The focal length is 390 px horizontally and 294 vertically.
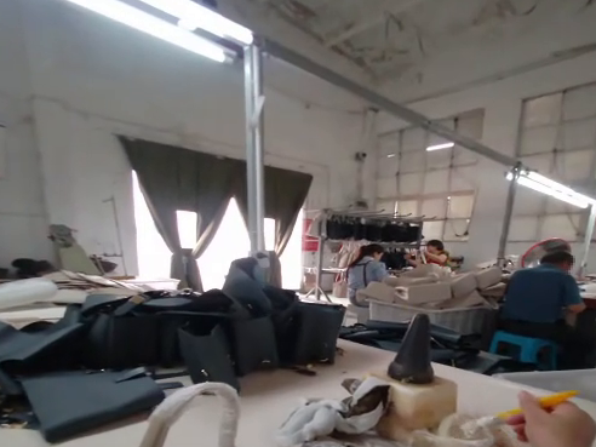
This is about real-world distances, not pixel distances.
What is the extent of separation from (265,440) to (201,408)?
0.128m

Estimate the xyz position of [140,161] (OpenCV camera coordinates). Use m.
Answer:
(-2.585, -1.254, 7.283)

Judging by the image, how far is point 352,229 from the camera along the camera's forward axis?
6.997m

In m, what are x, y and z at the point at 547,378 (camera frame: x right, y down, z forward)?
(0.728, 0.579, 0.961)

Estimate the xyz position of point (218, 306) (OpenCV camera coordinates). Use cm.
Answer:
(-17.4, 23.8, 82.2)

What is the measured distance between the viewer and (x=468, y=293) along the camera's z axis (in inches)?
116.99

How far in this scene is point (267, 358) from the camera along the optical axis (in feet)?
2.631

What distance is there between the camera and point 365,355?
94.0cm

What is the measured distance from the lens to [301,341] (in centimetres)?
87.3

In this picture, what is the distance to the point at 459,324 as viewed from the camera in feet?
9.635

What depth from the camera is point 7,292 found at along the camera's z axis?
1.459m

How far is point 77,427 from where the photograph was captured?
1.667 ft

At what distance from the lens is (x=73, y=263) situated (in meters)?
4.804

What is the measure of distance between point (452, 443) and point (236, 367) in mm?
489
